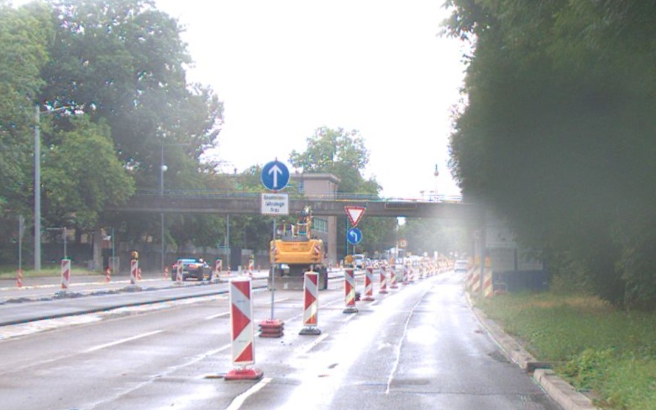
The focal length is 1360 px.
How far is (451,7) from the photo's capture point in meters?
29.1

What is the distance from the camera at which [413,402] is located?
14.7 m

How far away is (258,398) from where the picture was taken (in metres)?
14.8

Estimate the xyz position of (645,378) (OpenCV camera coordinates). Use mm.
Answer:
(3277, 1709, 13753)

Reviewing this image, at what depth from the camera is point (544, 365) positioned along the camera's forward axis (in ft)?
62.4

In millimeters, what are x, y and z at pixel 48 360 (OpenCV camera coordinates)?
(-4003, 2135, 19830)

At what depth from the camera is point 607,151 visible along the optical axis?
25.9m

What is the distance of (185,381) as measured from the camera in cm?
1696

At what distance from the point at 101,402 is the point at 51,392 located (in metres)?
0.99

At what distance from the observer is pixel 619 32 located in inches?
657

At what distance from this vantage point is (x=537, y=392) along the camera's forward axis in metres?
15.7

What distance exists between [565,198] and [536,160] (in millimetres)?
3629

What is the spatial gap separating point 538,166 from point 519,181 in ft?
3.92

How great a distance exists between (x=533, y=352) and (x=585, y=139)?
709 centimetres

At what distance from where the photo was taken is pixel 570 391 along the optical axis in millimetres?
14549

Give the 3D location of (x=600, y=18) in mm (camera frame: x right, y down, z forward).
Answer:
(3464, -2246, 17067)

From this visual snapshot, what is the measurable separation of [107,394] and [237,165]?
12920 mm

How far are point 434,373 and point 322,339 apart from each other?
23.6 feet
